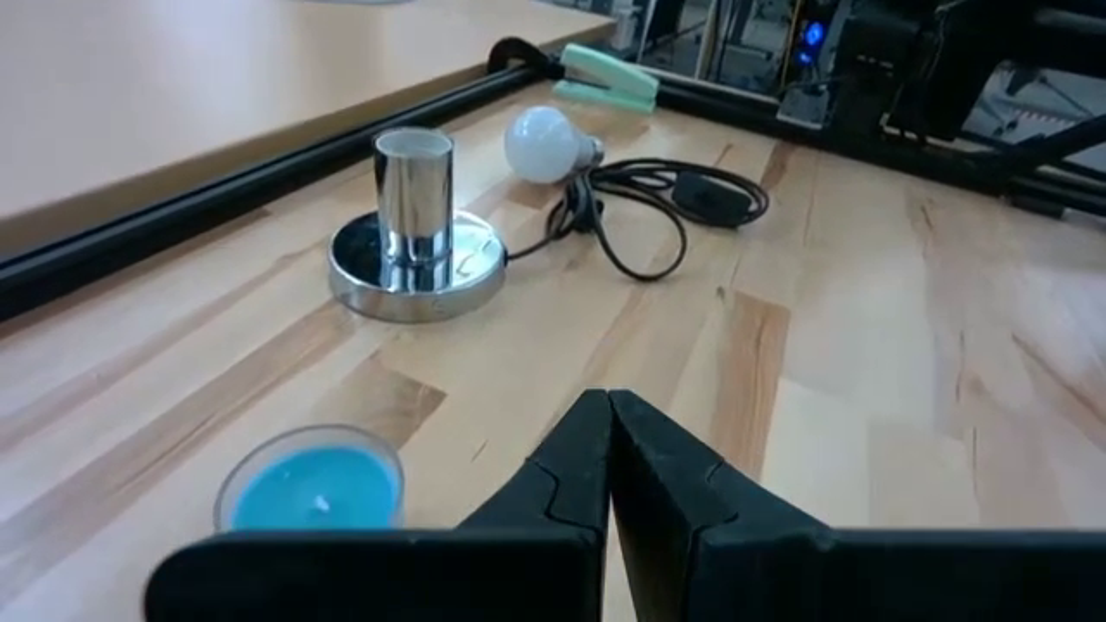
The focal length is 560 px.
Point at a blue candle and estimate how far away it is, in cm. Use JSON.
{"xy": [329, 489], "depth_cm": 16.9}
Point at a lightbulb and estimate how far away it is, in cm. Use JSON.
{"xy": [550, 149], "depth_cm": 42.2}
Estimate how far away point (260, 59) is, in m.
0.584
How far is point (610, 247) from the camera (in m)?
0.379
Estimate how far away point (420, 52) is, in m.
0.689
